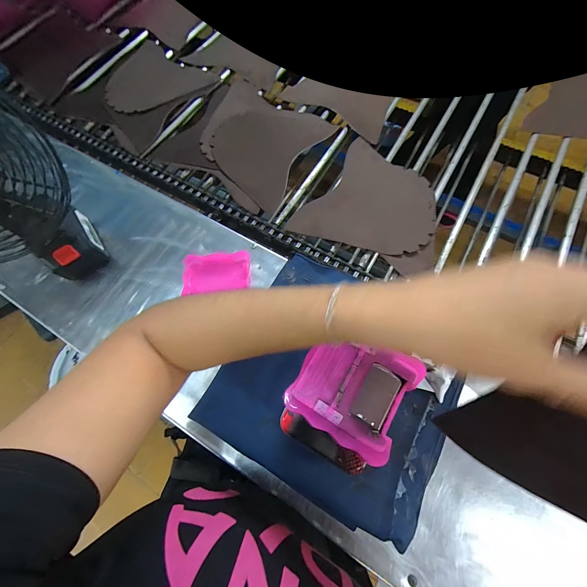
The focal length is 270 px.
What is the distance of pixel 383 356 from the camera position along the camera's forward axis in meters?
0.269

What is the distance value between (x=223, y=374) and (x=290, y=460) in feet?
0.479

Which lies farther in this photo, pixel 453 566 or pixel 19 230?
pixel 19 230

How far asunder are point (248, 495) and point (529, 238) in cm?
59.9

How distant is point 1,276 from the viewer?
452 millimetres

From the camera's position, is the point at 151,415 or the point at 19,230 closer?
the point at 151,415

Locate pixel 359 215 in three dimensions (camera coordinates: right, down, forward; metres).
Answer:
(0.121, -0.143, 0.501)

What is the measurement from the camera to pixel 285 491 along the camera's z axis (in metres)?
0.337

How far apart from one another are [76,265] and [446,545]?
64.5 centimetres

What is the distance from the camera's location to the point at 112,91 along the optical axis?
63.5cm

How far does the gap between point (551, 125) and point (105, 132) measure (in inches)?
40.73

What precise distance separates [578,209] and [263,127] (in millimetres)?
619

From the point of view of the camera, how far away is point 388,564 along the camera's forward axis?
31.6 centimetres

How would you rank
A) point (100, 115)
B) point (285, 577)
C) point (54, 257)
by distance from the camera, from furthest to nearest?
1. point (100, 115)
2. point (54, 257)
3. point (285, 577)

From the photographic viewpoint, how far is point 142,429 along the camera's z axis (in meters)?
0.200

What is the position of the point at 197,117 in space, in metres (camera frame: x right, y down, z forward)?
(-0.212, -0.390, 0.600)

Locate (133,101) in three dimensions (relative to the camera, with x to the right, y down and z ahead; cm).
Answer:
(-36.5, -43.9, 61.8)

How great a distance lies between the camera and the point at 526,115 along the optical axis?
687mm

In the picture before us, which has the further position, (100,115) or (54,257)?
(100,115)

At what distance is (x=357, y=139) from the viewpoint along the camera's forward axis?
556mm

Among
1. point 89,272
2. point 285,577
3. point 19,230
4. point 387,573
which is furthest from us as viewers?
point 89,272

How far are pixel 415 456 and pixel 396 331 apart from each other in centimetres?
30.4

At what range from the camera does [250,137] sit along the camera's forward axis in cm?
57.6
